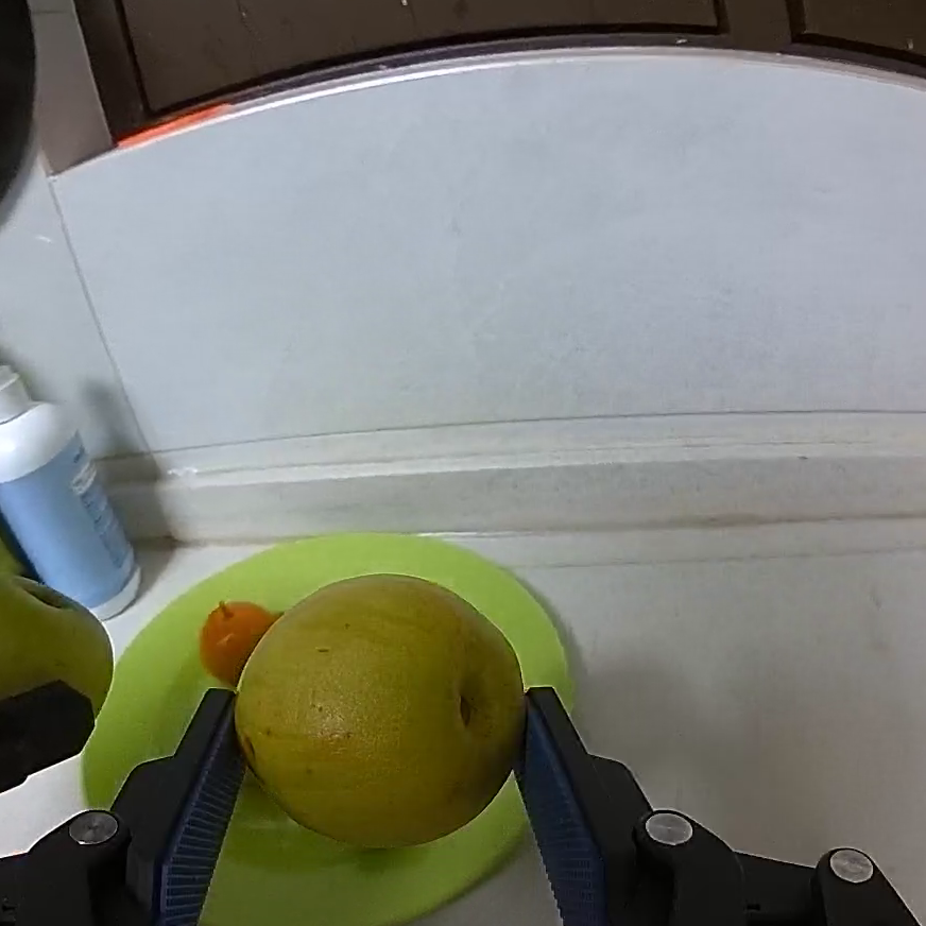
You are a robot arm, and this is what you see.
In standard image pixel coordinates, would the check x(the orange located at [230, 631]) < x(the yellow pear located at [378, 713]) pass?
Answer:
yes
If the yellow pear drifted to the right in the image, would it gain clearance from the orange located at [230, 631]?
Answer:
yes
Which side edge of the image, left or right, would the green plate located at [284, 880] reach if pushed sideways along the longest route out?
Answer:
right
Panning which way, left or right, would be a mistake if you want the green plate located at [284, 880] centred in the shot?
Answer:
right
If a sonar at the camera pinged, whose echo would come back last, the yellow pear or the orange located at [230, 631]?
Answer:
the orange
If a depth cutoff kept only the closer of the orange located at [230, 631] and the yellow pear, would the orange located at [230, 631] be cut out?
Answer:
yes
